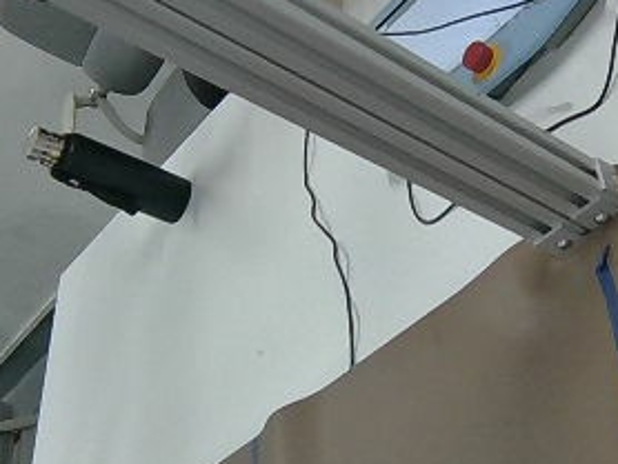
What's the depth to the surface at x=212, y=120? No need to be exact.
154 centimetres
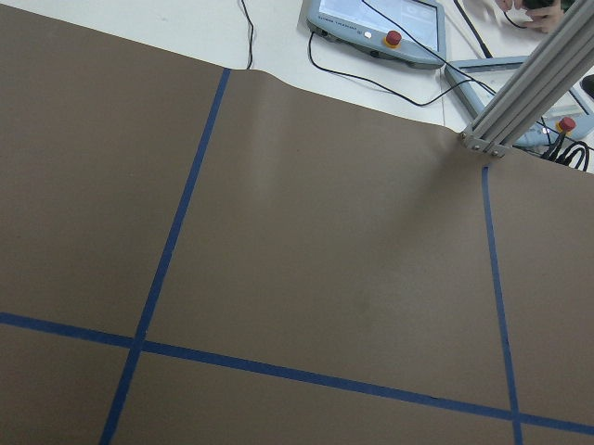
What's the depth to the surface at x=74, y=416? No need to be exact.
36 centimetres
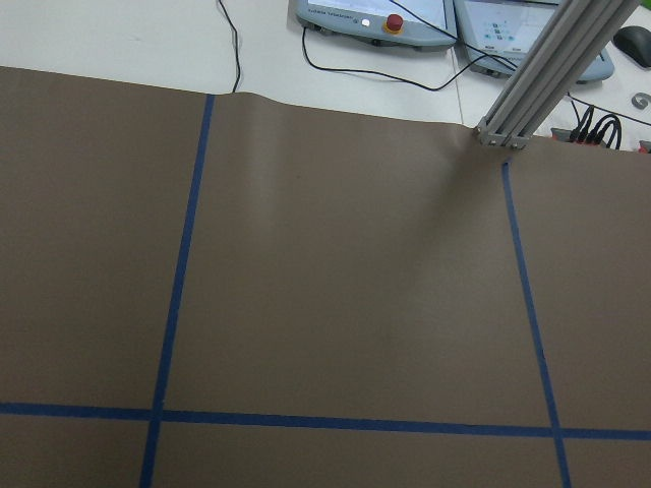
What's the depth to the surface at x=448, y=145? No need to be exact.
64 centimetres
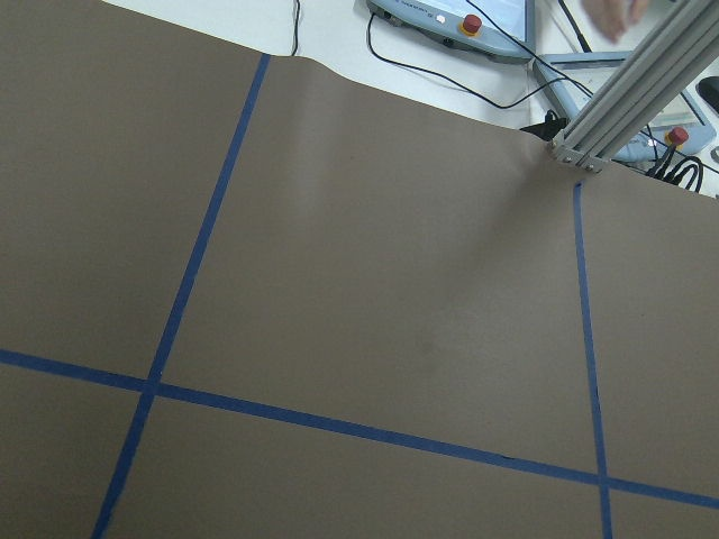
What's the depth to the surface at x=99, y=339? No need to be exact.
41 centimetres
